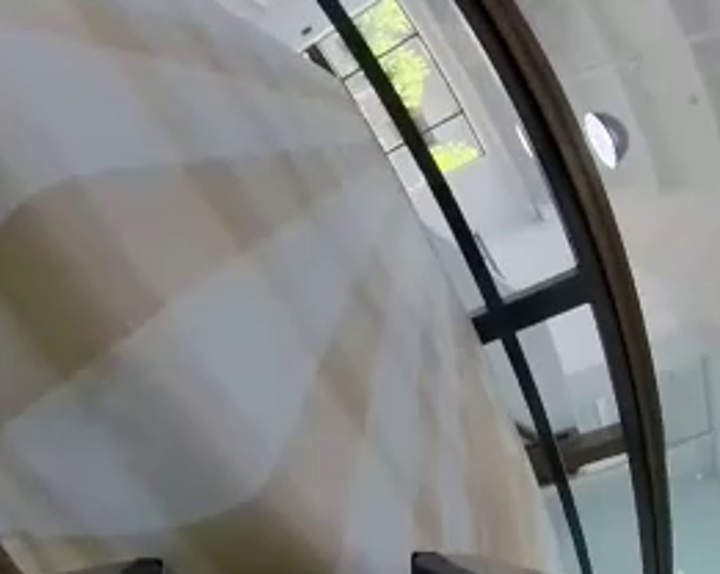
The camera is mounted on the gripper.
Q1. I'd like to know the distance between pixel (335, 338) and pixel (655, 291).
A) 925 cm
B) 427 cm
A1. B

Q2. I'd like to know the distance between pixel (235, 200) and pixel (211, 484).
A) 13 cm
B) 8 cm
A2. B

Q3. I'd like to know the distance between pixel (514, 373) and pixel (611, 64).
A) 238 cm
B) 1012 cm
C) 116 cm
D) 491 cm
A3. D

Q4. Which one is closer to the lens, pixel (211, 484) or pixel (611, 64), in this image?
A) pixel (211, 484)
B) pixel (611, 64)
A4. A

